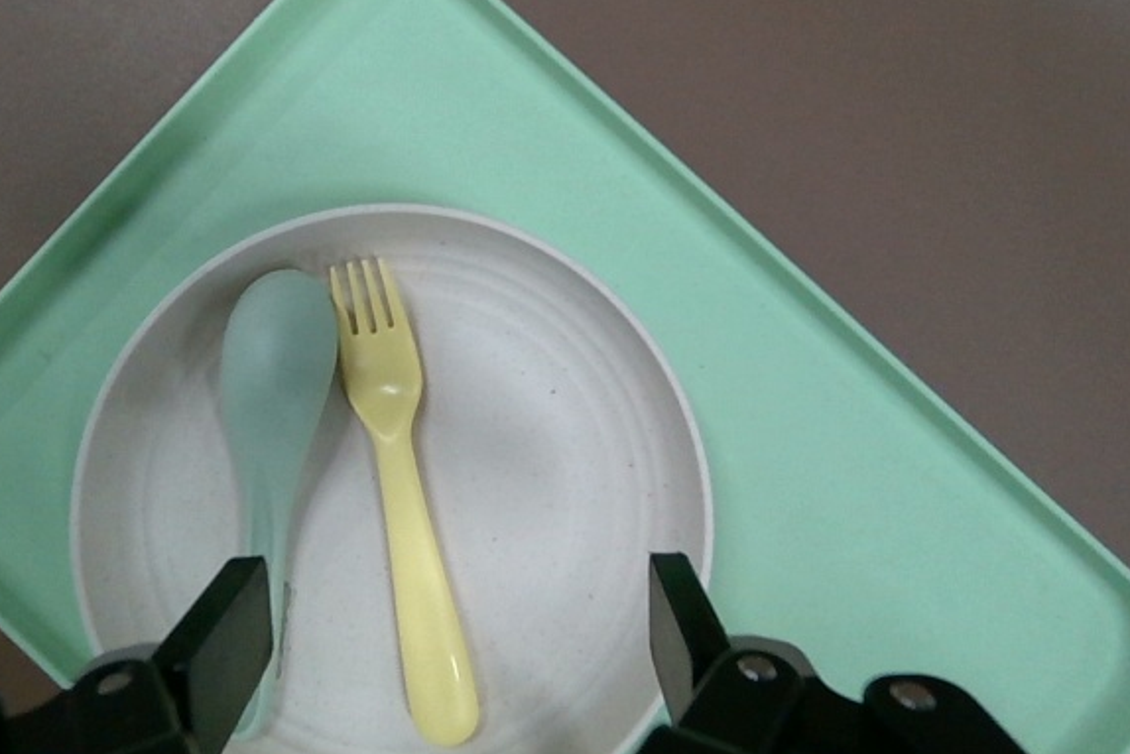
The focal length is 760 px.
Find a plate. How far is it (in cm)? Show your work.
Position in the image: (556, 436)
Edges: (73, 490), (709, 490)
Span in pixels = 709 - 73 = 636 px
True span ~ 19.5 cm
Depth = focal length * true span / span in pixels = 760 * 19.5 / 636 = 23.3 cm
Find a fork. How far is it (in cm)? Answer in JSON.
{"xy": [380, 367], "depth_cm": 24.9}
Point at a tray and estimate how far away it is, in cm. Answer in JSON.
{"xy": [884, 544], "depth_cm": 26.2}
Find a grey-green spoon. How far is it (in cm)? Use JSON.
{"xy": [280, 343], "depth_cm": 23.4}
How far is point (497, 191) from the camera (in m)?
0.266
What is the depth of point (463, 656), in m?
0.250
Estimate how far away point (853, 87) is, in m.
0.271
